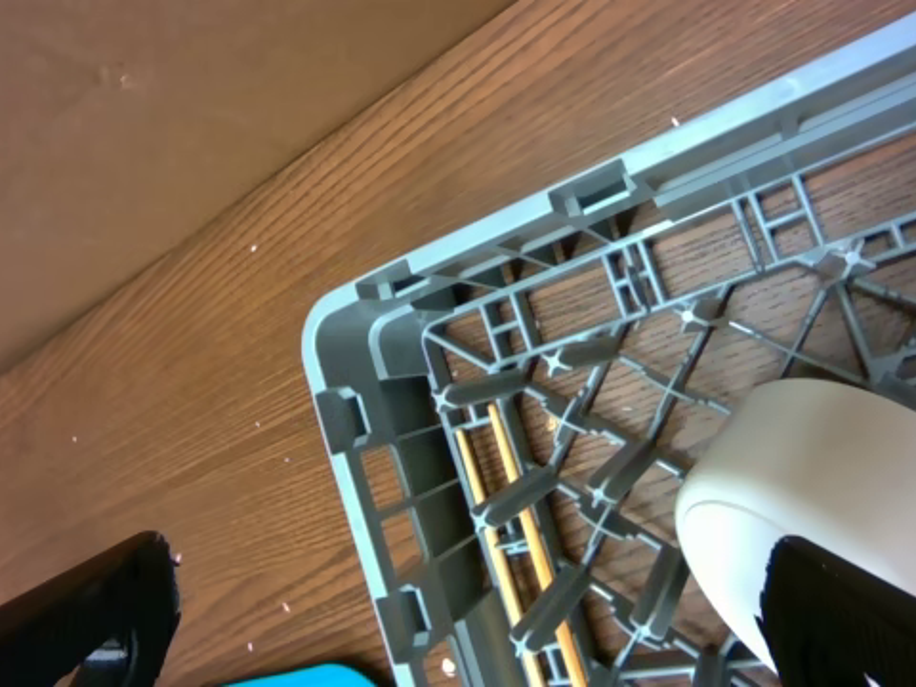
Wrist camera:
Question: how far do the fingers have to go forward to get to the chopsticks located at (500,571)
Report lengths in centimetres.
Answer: I'd say 18.0 centimetres.

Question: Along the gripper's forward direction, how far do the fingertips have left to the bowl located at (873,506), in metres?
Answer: Roughly 0.067 metres ahead of the tips.

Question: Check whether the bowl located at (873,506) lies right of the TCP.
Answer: yes

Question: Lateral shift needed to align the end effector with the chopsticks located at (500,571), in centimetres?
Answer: Around 1.7 centimetres right.

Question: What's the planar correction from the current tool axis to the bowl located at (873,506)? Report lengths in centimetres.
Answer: It's 11.4 centimetres right and 4.3 centimetres down in the gripper's frame.

